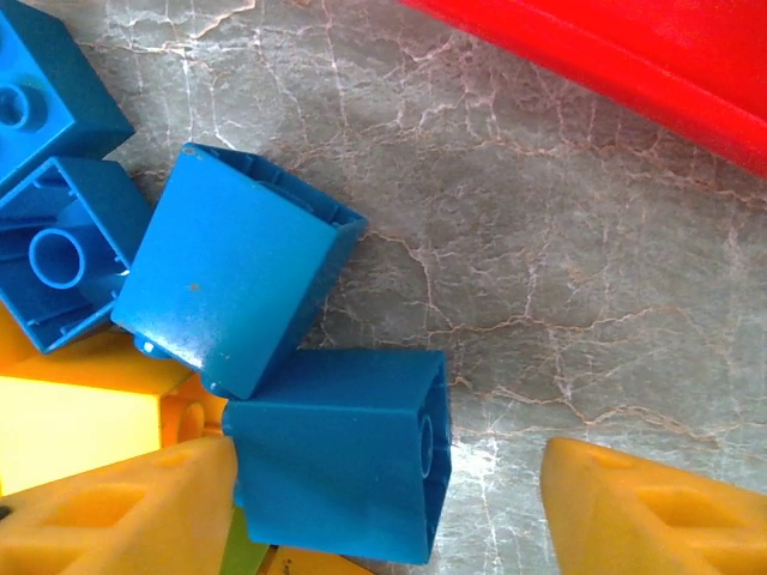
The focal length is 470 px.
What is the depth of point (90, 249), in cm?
10.0
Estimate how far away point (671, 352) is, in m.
0.109
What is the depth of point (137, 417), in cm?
9.4
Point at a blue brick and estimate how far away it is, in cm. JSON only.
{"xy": [342, 449], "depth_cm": 8.7}
